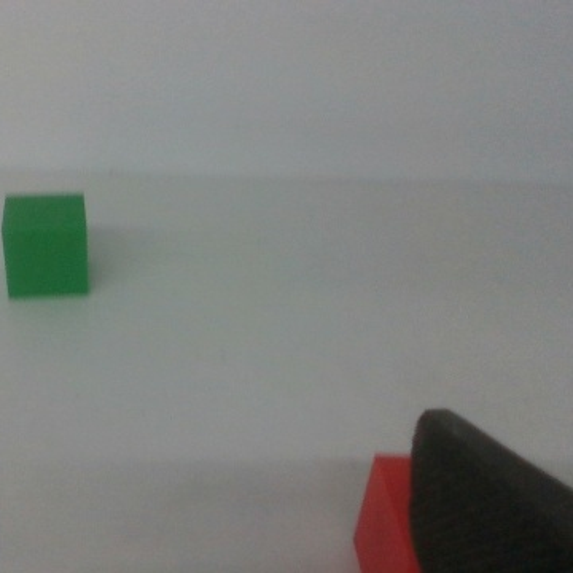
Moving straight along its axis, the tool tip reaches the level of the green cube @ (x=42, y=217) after 32.6cm.
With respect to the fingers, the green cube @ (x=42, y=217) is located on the left.
